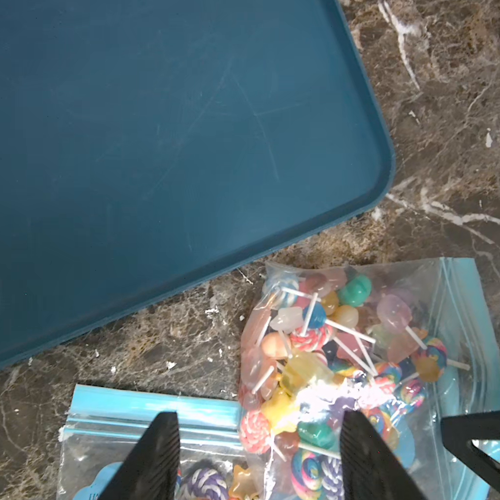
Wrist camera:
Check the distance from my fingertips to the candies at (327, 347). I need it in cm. I estimate 10.8 centimeters.
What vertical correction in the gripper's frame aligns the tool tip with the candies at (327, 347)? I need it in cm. It's 5.1 centimeters down.
